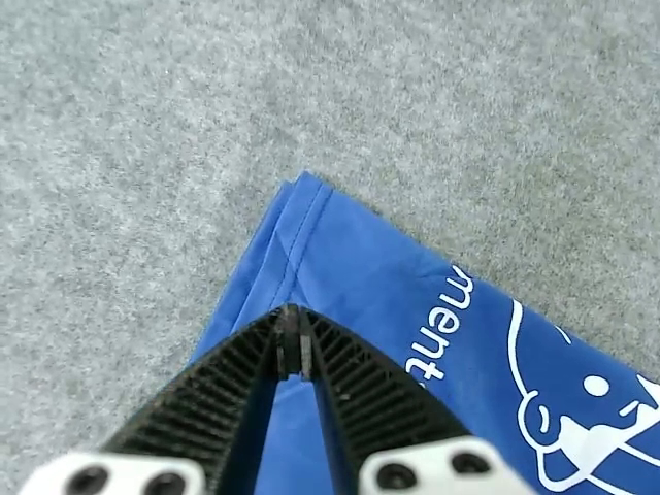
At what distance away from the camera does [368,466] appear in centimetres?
7.4

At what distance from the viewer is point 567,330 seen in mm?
220

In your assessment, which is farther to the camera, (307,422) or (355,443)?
(307,422)

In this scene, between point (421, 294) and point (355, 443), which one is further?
point (421, 294)

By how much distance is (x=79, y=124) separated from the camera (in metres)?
0.223

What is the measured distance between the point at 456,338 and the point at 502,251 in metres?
0.048

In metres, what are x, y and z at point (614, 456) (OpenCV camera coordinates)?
(0.132, 0.095, 0.208)

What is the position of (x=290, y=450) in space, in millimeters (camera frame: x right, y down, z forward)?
(-12, 92, 208)

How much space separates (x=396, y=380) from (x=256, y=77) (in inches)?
6.92

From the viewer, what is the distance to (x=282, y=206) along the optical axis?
218 millimetres

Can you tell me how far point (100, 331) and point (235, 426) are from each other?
15.1cm

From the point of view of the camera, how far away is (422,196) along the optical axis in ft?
0.741

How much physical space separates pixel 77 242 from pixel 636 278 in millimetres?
262

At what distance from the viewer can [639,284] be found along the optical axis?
0.734 ft

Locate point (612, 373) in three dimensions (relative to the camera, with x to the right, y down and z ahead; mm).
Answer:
(133, 60, 212)

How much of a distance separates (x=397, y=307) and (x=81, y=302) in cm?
14.3

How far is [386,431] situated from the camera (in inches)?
3.29

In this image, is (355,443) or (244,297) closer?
(355,443)

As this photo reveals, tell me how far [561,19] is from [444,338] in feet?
0.562

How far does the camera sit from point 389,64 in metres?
0.232

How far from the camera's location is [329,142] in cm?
22.6
